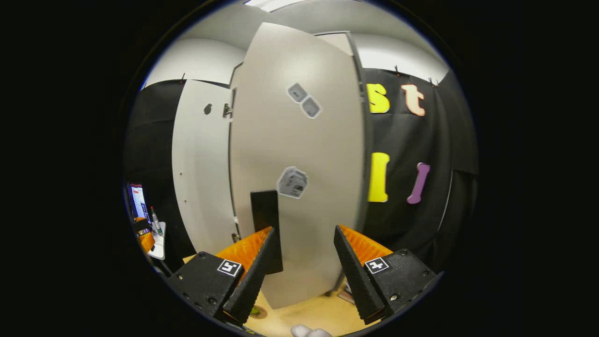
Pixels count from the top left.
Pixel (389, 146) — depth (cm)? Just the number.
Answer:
65.7
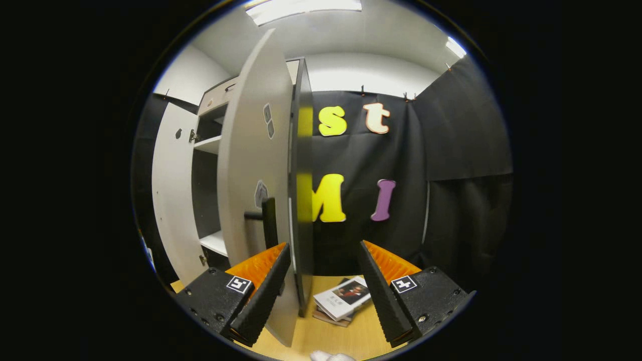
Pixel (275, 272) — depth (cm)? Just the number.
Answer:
9.7
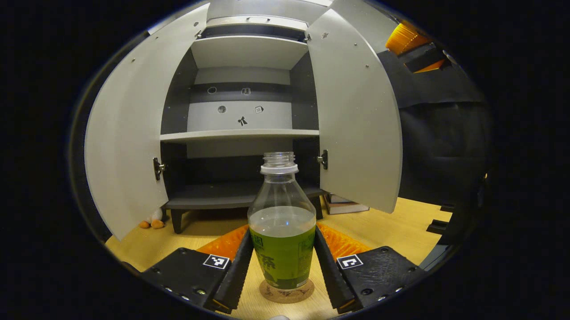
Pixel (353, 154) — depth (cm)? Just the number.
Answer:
29.0
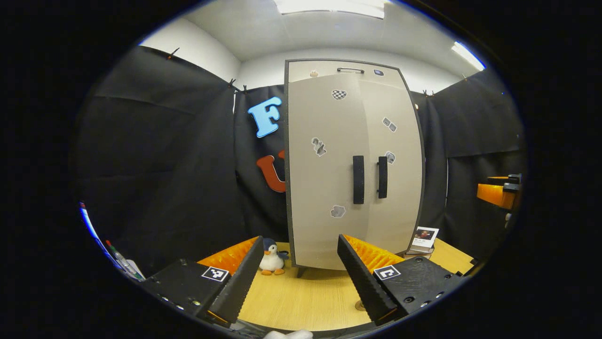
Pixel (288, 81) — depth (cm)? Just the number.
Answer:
46.0
